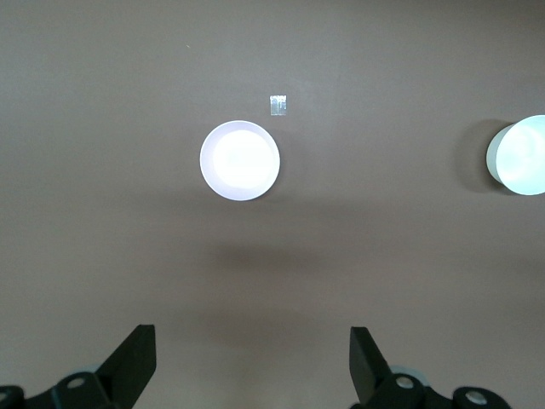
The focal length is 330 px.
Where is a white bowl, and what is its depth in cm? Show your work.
Location: (519, 155)
Edges: (515, 123), (515, 192)
Size in the image = 192 - 123 = 69 px
Physical size ≈ 10.7 cm
Distance from the camera = focal length * physical size / size in the image = 330 * 10.7 / 69 = 51.2 cm
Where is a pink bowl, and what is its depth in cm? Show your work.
Location: (240, 160)
Edges: (199, 160), (279, 160)
Size in the image = 279 - 199 = 80 px
Physical size ≈ 12.6 cm
Distance from the camera = focal length * physical size / size in the image = 330 * 12.6 / 80 = 52.0 cm
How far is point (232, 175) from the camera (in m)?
0.54
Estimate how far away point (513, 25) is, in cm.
48.8
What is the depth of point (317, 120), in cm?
52.4
